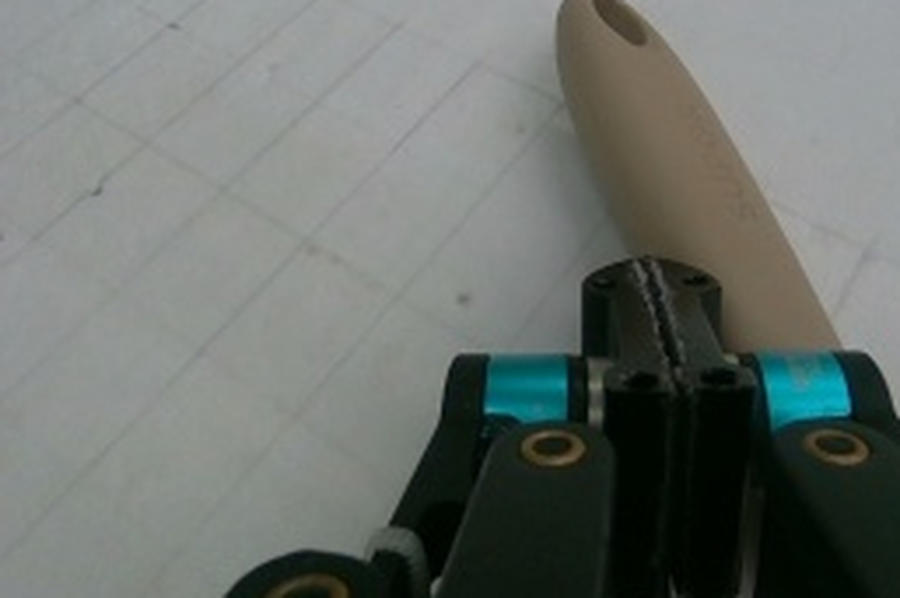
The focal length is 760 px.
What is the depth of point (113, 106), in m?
0.140
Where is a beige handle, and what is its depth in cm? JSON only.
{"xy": [688, 204], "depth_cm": 9.8}
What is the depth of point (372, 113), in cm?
13.8
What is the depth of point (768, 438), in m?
0.068
